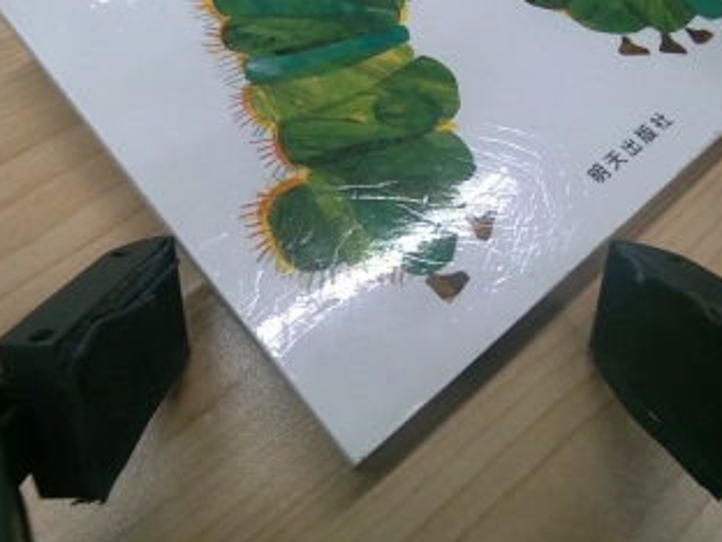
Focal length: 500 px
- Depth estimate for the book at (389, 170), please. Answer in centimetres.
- It's about 9.2 centimetres away.
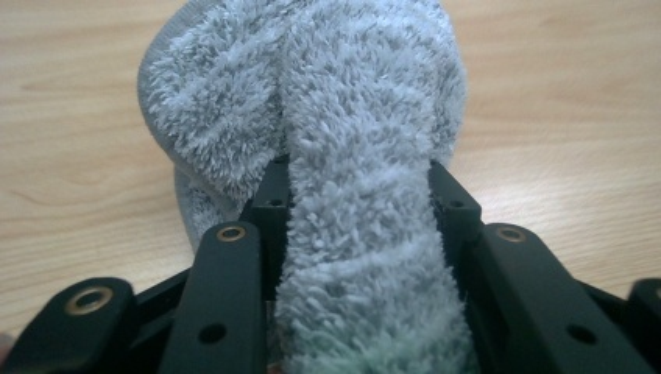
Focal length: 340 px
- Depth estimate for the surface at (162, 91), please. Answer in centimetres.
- It's about 9.3 centimetres away.
